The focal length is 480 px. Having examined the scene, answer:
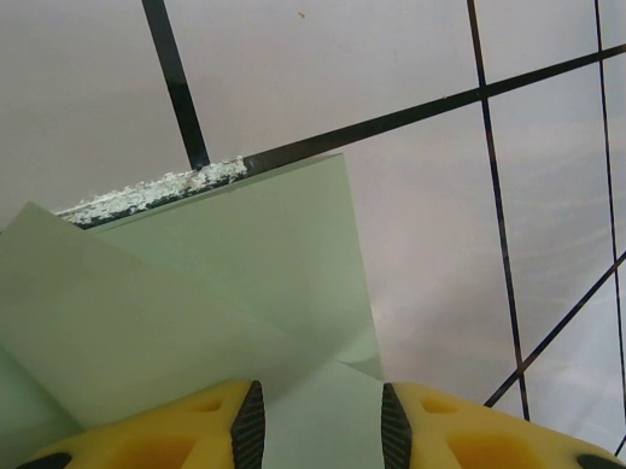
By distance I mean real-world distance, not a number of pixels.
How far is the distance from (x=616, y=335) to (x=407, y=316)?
0.171 meters

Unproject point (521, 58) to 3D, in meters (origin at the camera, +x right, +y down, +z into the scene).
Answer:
(0.071, -0.060, 0.161)

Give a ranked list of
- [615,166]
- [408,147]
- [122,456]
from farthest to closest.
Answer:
[615,166], [408,147], [122,456]

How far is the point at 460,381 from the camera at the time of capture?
0.148m

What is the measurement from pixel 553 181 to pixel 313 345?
128 millimetres

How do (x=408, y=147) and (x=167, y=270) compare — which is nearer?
(x=167, y=270)

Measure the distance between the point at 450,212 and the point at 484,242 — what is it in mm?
22

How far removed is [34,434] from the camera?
0.238 feet

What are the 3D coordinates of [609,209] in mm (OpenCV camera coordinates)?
(140, -12, 223)

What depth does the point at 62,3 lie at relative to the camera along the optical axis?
0.071 meters

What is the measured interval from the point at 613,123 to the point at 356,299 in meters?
0.180

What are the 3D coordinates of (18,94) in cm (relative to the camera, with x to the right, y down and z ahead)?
(-4.3, -2.0, 6.9)

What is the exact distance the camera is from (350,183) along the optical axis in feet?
0.370

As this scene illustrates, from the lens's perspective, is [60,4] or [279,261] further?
[279,261]

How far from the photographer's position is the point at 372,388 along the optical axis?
0.393 feet

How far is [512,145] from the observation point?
0.526 feet

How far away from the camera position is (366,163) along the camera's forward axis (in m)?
0.116

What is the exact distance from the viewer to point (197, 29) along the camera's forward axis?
8.6 cm

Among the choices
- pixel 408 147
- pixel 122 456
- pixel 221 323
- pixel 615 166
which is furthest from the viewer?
pixel 615 166

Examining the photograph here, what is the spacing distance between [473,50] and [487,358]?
0.099 metres

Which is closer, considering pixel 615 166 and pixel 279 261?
pixel 279 261

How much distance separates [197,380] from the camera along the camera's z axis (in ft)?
0.292

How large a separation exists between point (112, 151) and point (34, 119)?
1.2 cm
